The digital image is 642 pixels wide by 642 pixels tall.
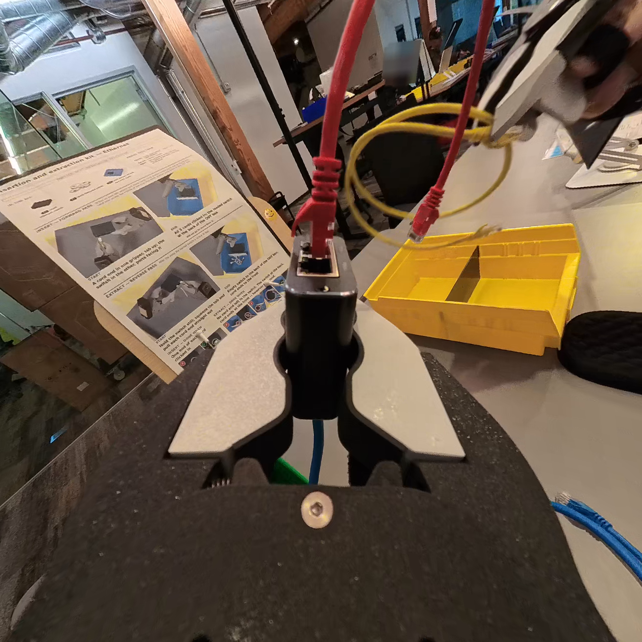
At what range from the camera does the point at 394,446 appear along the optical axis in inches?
2.54

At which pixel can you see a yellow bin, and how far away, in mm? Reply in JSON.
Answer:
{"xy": [486, 295], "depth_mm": 526}

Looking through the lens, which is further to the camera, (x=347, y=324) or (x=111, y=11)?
(x=111, y=11)

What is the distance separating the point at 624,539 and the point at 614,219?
0.60 m

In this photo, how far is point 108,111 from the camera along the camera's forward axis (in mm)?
3225

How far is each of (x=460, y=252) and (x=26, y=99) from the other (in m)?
4.20

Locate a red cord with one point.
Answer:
(324,194)

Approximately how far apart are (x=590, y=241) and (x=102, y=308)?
853mm

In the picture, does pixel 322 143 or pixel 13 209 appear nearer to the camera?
pixel 322 143

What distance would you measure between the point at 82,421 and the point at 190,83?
3217 mm

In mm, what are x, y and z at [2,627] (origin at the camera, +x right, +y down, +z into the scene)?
(-1477, 1422, 1248)

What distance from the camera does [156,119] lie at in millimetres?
3408

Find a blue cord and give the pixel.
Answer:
(318, 448)

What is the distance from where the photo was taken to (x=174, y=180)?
44.9cm

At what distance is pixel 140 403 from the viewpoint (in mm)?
2240

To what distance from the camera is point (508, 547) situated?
0.05 m

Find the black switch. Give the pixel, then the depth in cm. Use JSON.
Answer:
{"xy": [320, 333], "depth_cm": 8.6}

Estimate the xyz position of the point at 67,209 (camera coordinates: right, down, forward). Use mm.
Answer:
(-362, -160, 385)

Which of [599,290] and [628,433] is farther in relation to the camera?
[599,290]

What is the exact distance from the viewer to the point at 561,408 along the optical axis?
338mm

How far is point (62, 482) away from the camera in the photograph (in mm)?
1890
